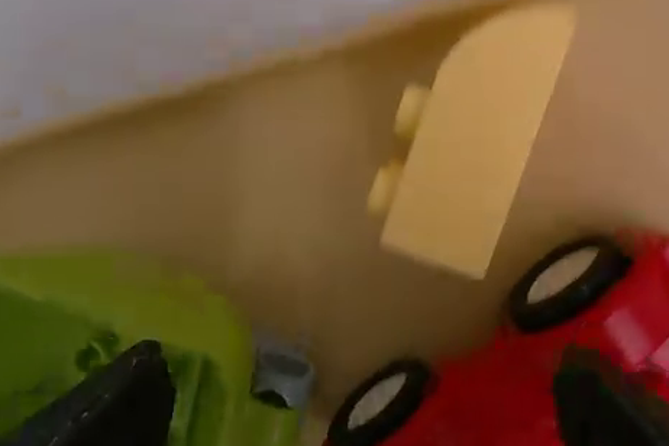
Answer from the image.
**Question:** Is my end effector aligned on the red vehicle at column 462, row 435 inside 2 cm? Return a boolean.
**Answer:** false

**Question:** The red vehicle at column 462, row 435 is how far from the camera, in cm? Leave out the unit.
**Answer:** 11.1

